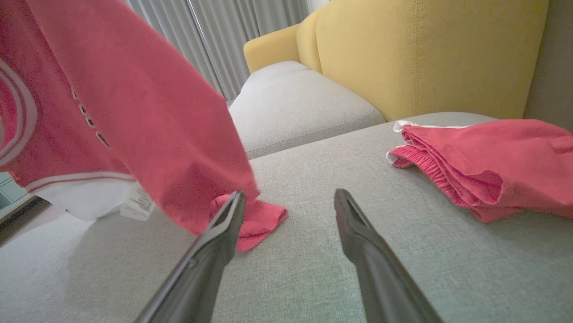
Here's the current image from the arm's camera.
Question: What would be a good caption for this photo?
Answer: A gripper reaches towards red clothing on a grey and yellow sofa.

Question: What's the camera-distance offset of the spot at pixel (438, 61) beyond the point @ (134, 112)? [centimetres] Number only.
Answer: 26.0

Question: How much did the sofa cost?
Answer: Can't tell from the photo.

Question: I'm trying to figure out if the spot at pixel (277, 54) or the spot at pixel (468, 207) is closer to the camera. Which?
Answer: spot at pixel (468, 207)

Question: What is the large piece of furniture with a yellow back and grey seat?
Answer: It is a sofa.

